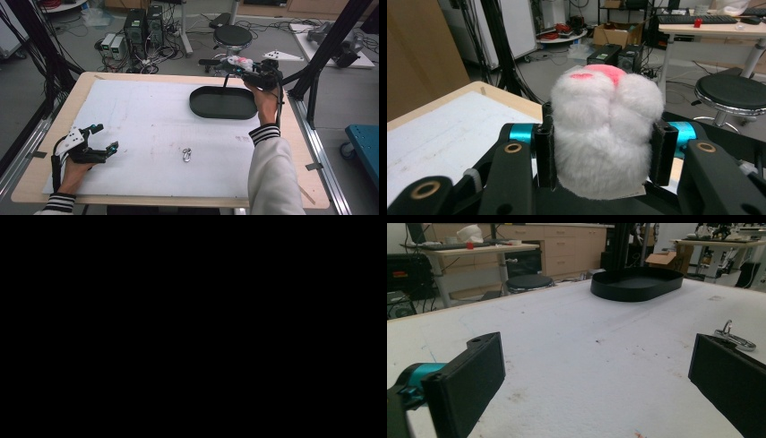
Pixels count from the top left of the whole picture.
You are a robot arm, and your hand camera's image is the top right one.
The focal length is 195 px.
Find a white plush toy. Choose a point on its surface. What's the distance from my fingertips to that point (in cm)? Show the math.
Where the fingertips would meet: pixel (591, 118), depth ~ 11.2 cm
White plush toy: pixel (604, 134), depth ~ 8.0 cm
Forward = object depth - fingertip depth = 8.0 - 11.2 = -3.2 cm
Right of the fingertips ~ 0.3 cm
Down from the fingertips ~ 0.5 cm
Straight-line distance = sqrt(forward**2 + right**2 + down**2) = sqrt((-3.2)**2 + 0.3**2 + 0.5**2) = 3.3 cm
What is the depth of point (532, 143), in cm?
8.3
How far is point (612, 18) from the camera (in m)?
3.15
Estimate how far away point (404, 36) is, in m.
1.46
